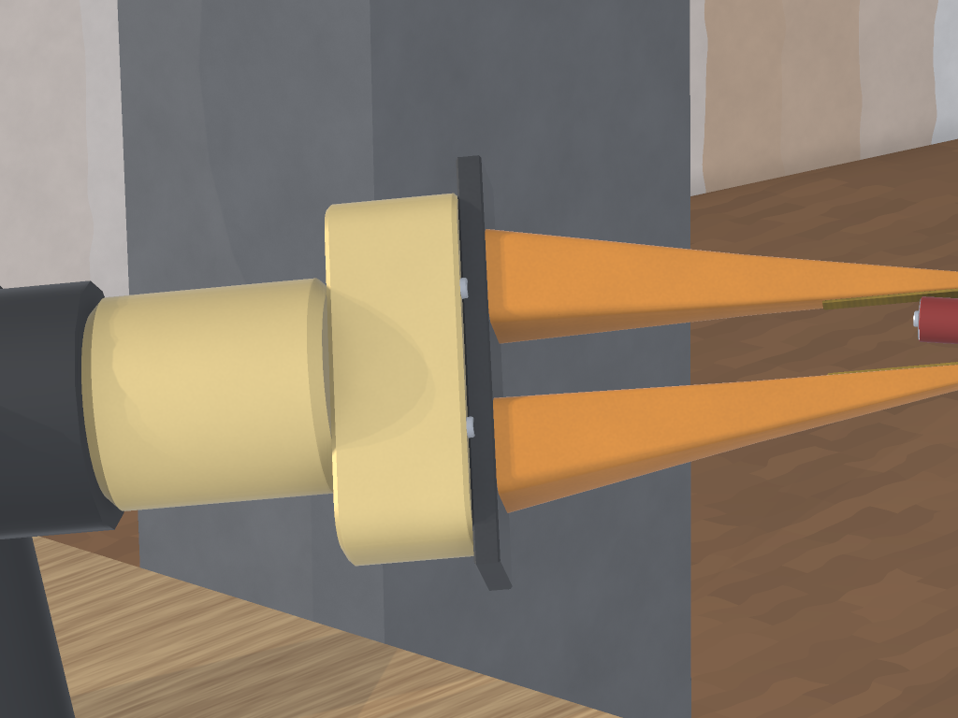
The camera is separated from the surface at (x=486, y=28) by 2.8 meters.
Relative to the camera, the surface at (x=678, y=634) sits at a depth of 3.1 meters.
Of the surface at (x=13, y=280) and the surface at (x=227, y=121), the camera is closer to the surface at (x=227, y=121).
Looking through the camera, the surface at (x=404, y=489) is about 1.0 meters away.
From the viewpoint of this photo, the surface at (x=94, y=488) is 1.0 meters away.
